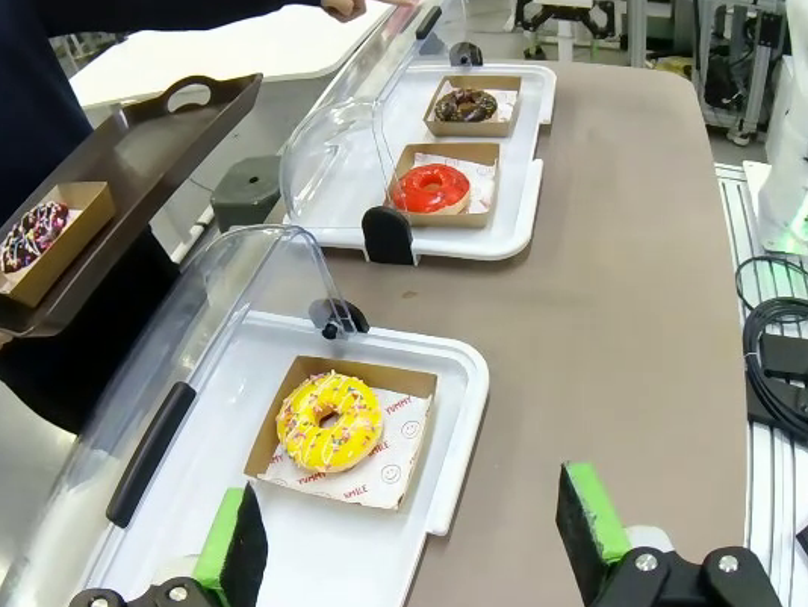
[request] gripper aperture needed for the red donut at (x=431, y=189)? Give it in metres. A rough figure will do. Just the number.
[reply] 0.09
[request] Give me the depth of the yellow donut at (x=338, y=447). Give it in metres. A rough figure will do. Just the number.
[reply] 0.45
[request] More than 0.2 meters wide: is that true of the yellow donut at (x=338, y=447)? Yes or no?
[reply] no
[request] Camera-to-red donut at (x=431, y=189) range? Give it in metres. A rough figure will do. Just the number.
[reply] 0.64
